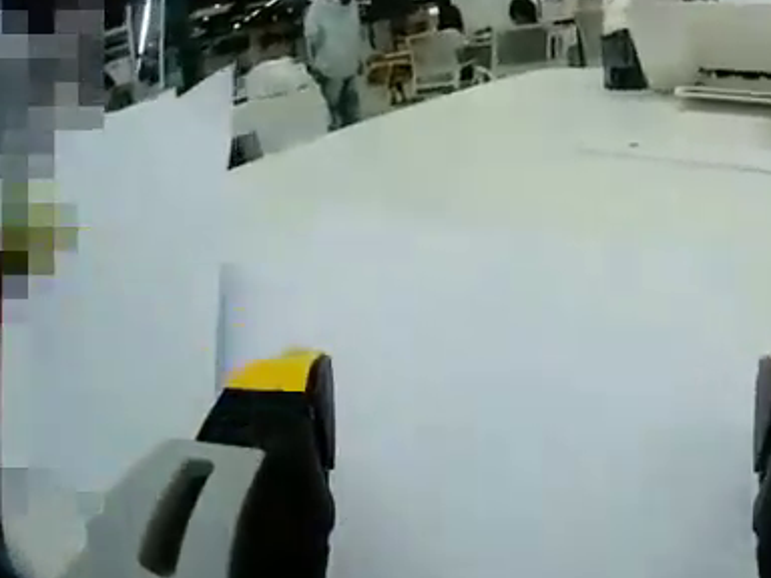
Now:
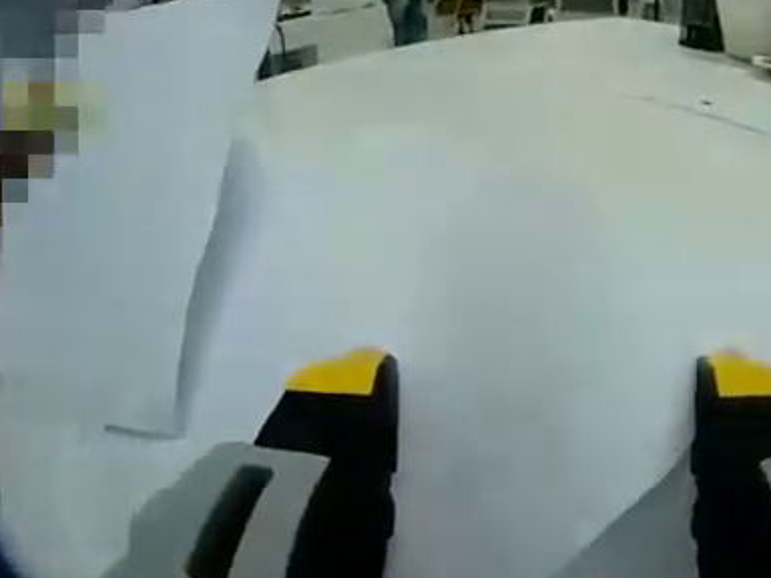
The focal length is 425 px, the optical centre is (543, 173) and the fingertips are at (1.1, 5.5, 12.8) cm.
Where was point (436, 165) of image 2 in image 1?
[389, 246]
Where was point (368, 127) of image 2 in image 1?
[321, 216]
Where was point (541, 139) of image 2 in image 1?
[481, 207]
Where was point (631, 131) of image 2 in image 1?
[564, 186]
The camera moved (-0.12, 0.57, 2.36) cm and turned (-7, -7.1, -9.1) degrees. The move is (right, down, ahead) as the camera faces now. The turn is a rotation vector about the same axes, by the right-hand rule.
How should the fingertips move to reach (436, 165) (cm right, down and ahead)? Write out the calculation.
Match in image 1: (389, 246)
Lens distortion: too large to triangulate
Depth by eye ≈ 25.5 cm
Right of the camera ≈ -6.6 cm
Down from the camera ≈ -0.5 cm
Offset = (right, down, depth) - fingertips = (-6.6, -0.5, 25.5) - (1.1, 5.5, 12.8) = (-7.7, -6.0, 12.7) cm
If I closed now, would that point be between the fingertips? no
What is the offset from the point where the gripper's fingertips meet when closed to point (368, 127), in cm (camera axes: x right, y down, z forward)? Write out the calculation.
Match in image 1: (321, 216)
Lens distortion: too large to triangulate
Depth by eye ≈ 32.0 cm
Right of the camera ≈ -14.1 cm
Down from the camera ≈ -3.7 cm
Offset = (right, down, depth) - fingertips = (-14.1, -3.7, 32.0) - (1.1, 5.5, 12.8) = (-15.2, -9.2, 19.2) cm
If I closed now, would that point be between the fingertips? no
